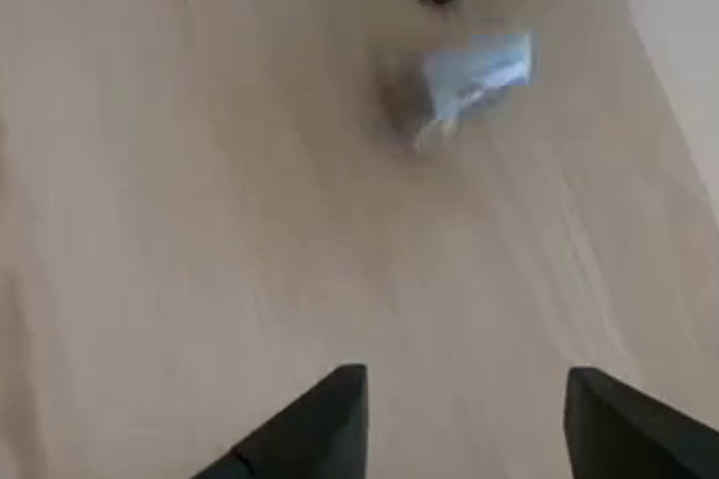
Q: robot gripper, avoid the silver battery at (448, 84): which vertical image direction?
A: down
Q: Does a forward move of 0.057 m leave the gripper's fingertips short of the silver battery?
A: yes
